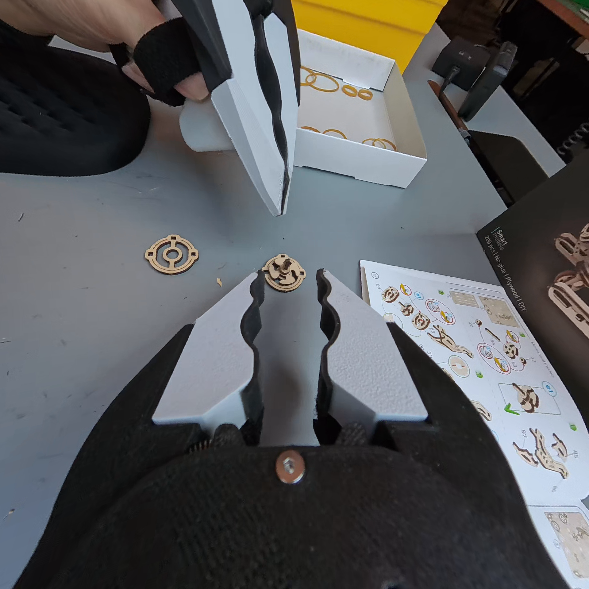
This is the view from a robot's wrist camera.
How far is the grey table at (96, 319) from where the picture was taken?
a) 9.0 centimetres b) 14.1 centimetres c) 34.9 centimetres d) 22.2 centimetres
b)
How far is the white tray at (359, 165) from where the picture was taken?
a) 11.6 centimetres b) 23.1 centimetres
b)
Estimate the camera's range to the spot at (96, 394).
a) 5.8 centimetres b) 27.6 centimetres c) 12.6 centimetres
c)
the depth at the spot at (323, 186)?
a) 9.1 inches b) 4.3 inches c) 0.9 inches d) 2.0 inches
a)
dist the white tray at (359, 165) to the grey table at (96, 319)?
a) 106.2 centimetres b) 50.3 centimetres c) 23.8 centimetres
c)
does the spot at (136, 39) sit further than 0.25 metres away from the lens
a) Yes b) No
b)
